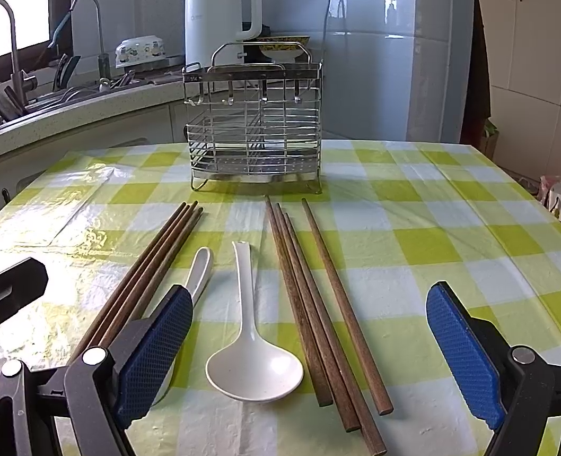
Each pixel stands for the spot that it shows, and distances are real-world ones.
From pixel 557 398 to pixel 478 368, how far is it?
0.03 m

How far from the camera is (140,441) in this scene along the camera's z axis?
0.15 meters

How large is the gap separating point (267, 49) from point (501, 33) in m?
1.98

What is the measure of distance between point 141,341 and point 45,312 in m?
0.23

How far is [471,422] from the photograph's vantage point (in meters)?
0.15

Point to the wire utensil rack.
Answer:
[256,128]

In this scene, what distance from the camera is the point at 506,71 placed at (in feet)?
5.60

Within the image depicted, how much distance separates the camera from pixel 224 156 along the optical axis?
39.1 centimetres

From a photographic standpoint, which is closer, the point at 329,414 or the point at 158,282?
the point at 329,414

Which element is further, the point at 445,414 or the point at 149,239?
the point at 149,239

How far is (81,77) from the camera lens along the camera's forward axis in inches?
36.49

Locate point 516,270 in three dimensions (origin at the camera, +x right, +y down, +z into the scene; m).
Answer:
(0.222, 0.046, 0.252)

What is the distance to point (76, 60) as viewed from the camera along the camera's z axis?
79.4cm

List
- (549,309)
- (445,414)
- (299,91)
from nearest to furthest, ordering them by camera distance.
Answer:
(445,414), (549,309), (299,91)

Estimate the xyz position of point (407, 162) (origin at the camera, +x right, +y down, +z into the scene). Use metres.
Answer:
(0.193, -0.098, 0.464)

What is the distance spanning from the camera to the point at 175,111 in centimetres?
68.6

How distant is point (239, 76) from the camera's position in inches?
11.98

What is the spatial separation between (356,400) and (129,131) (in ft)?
2.21
